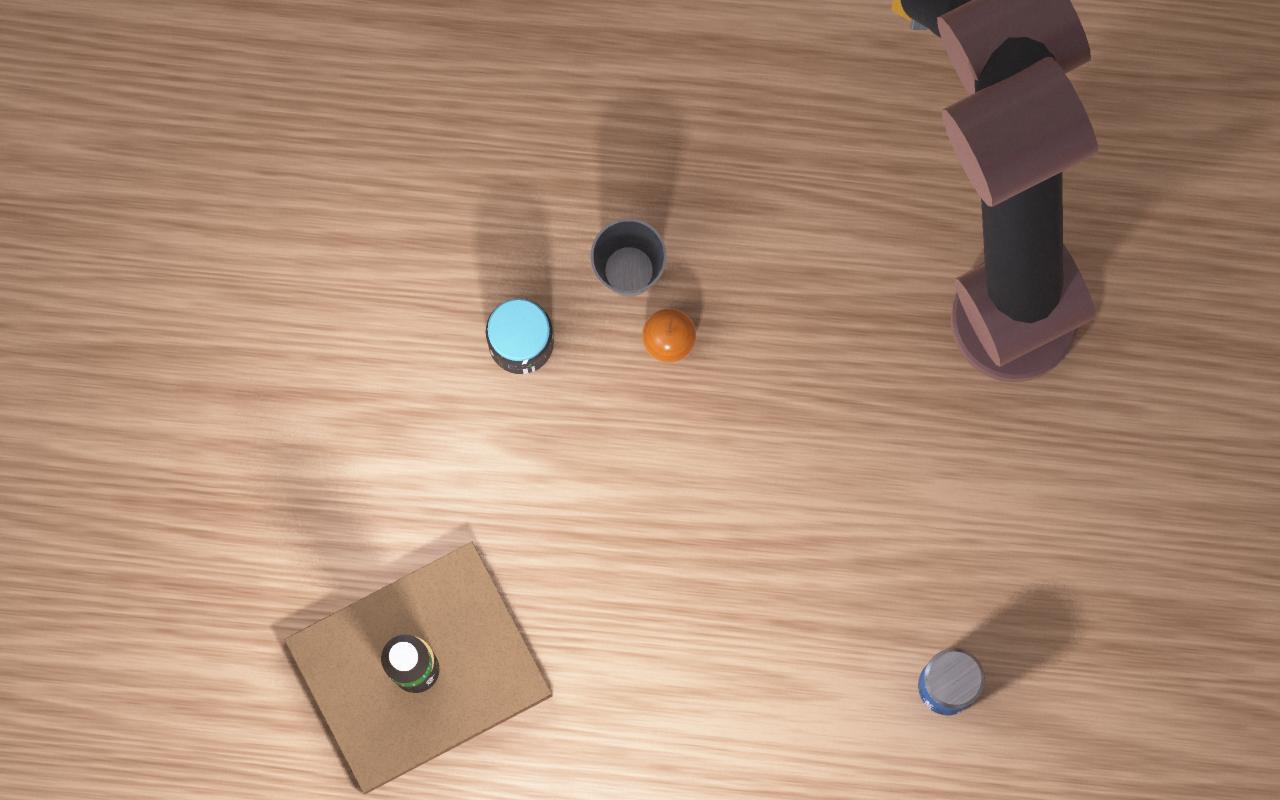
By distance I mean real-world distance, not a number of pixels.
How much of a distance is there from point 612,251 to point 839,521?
1.305ft

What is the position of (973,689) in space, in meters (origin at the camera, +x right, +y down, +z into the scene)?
(0.363, 0.315, 4.847)

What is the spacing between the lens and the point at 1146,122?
5056 millimetres

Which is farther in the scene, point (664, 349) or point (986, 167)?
point (664, 349)

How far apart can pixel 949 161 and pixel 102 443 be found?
39.72 inches

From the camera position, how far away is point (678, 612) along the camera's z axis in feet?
16.345

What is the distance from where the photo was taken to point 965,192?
198.63 inches

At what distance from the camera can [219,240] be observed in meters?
5.040

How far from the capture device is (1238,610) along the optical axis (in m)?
4.980

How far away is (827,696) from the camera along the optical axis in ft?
16.302

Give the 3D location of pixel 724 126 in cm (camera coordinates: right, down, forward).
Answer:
(9.6, -31.1, 505.6)

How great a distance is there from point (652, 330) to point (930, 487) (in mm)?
359

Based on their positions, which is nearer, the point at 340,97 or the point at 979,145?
the point at 979,145

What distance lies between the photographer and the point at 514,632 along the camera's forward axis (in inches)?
194.76

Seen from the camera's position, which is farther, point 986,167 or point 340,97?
point 340,97

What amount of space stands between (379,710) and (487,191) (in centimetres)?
60.2

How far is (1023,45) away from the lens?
173.72 inches
